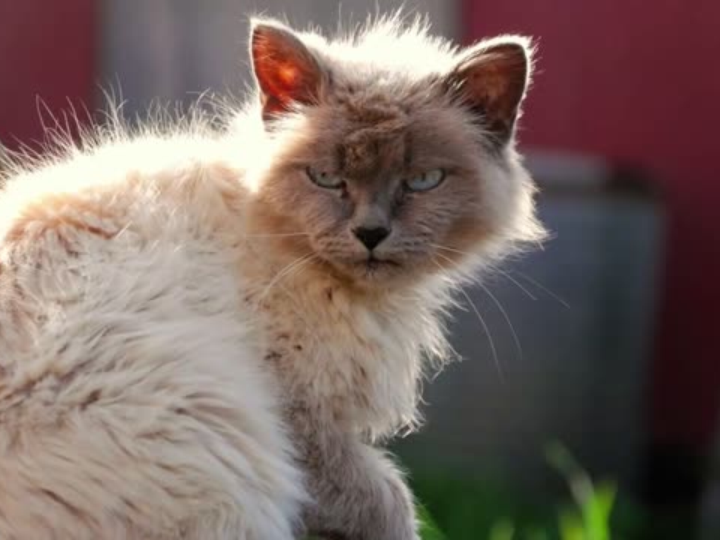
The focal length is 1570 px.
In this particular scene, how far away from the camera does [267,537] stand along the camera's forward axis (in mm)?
2640

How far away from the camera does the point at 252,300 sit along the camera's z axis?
2.94 meters

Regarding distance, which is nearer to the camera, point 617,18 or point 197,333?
point 197,333

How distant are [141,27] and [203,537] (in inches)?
173

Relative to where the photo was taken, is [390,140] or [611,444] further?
[611,444]

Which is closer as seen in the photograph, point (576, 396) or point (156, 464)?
point (156, 464)

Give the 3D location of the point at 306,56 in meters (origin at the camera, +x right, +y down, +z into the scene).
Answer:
(-0.10, -0.41, 2.98)

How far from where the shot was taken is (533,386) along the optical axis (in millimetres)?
6328

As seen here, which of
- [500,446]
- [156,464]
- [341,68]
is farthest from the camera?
[500,446]

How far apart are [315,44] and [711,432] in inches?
173

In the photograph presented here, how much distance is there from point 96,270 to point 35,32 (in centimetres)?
400

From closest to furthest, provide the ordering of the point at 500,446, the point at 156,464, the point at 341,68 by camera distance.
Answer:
1. the point at 156,464
2. the point at 341,68
3. the point at 500,446

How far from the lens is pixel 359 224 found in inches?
114

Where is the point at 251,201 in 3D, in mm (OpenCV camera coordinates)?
(-209, -131, 3022)

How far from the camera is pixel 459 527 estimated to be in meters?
5.44

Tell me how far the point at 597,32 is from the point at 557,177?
655 millimetres

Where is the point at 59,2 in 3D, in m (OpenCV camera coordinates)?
(-1.26, -1.12, 6.58)

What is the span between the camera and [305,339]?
2.93m

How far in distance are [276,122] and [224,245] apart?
0.26m

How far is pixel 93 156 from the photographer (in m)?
3.08

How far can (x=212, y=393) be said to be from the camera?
2705 mm

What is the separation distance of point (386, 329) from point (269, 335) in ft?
0.86

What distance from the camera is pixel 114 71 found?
6701 millimetres
